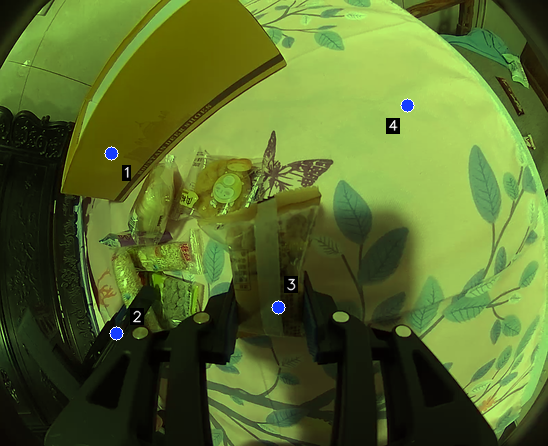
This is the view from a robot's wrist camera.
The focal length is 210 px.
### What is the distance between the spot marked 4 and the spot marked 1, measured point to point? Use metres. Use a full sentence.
The estimated distance from the spot marked 1 to the spot marked 4 is 0.305 metres.

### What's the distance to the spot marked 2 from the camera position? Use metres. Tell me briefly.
The scene depth at the spot marked 2 is 0.127 metres.

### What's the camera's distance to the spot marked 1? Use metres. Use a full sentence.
The z-distance from the camera to the spot marked 1 is 0.185 metres.

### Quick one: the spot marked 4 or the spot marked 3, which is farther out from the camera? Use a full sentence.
Given the spot marked 3 and the spot marked 4, the farther one from the lens is the spot marked 4.

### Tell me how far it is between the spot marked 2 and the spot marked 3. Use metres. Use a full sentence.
The 3D distance between the spot marked 2 and the spot marked 3 comes to 0.152 metres.

